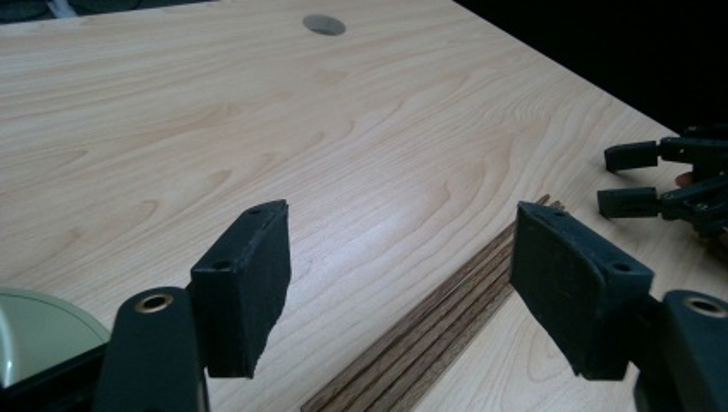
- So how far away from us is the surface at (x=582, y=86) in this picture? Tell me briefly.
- Seen from the camera, the surface at (x=582, y=86) lies at a depth of 469 millimetres.
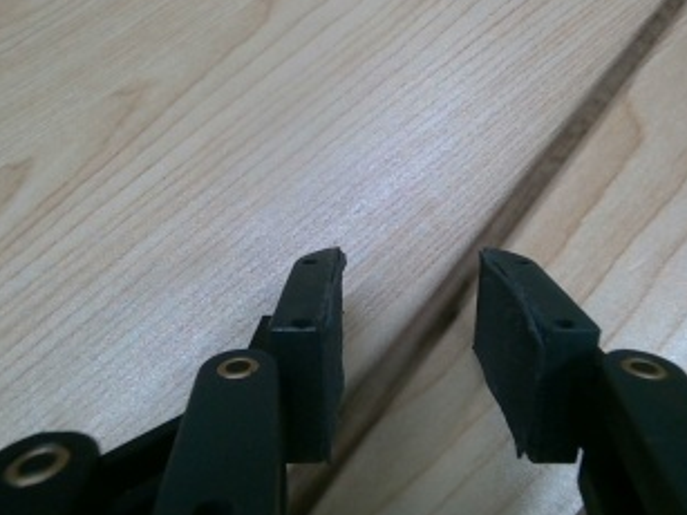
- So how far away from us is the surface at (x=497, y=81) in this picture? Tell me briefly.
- Seen from the camera, the surface at (x=497, y=81) lies at a depth of 134 millimetres.
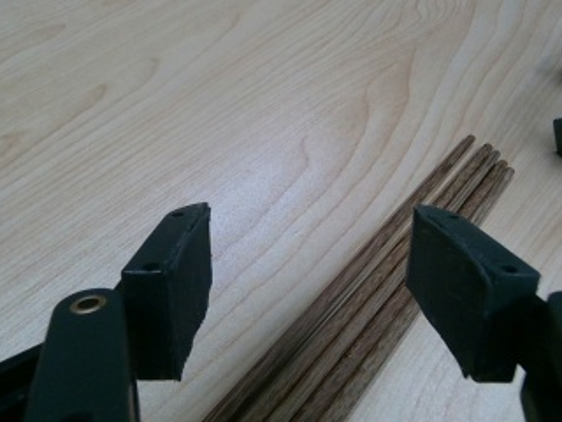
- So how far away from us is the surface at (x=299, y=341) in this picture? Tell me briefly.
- Seen from the camera, the surface at (x=299, y=341) lies at a depth of 139 millimetres.
